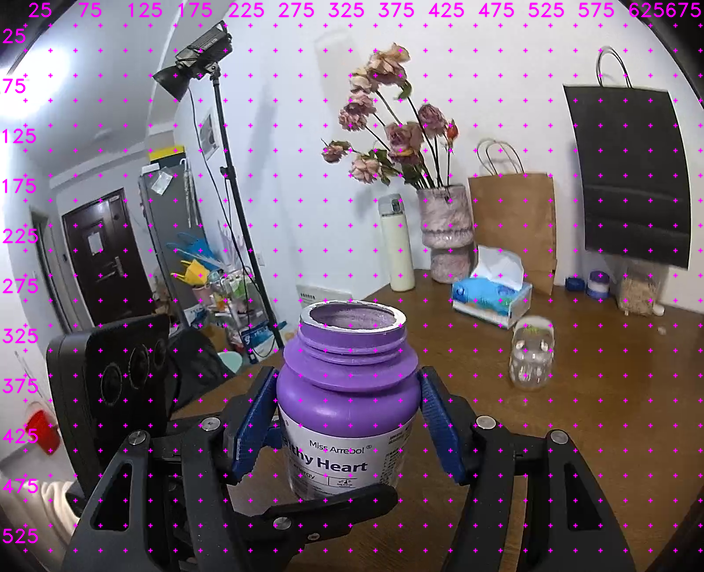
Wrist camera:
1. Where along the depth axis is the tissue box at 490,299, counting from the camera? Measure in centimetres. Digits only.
43
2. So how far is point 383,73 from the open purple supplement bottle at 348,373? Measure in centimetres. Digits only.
47
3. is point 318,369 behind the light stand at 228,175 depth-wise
No
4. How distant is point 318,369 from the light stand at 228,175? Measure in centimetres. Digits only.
88
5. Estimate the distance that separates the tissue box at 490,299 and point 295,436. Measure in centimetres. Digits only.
43
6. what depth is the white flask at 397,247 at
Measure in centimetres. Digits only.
63
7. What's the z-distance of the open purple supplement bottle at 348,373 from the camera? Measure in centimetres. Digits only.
9
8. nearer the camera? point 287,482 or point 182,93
point 287,482
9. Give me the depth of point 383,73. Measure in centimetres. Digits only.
33
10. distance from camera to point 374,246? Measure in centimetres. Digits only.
93
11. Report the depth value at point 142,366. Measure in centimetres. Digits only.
10
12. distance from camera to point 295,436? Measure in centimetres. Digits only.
9
